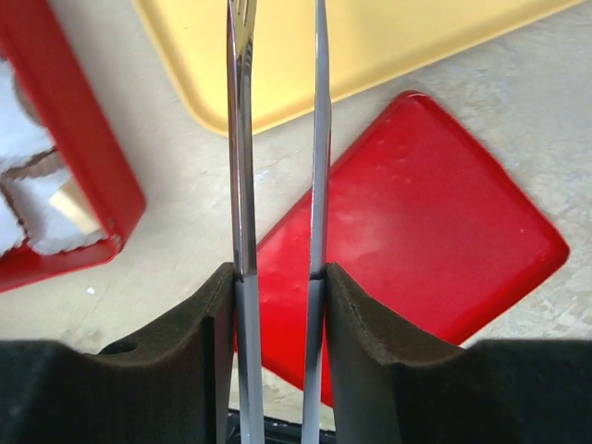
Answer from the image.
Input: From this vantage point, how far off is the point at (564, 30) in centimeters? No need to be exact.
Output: ~25 cm.
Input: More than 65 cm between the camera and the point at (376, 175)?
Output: No.
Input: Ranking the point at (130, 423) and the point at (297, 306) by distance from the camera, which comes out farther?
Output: The point at (297, 306).
